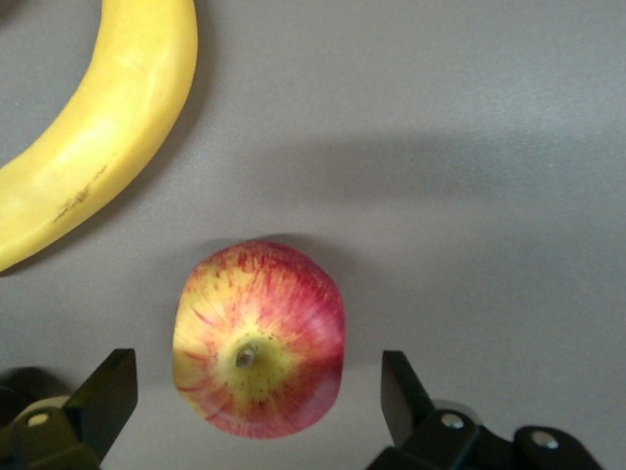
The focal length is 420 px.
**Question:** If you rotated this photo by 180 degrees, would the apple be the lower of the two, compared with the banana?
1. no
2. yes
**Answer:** 1.

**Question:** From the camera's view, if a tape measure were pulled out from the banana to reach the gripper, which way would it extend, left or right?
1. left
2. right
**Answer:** 2.

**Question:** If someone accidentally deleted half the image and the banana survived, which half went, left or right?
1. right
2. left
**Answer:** 1.

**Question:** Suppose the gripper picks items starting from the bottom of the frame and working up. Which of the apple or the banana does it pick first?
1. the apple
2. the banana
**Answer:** 1.

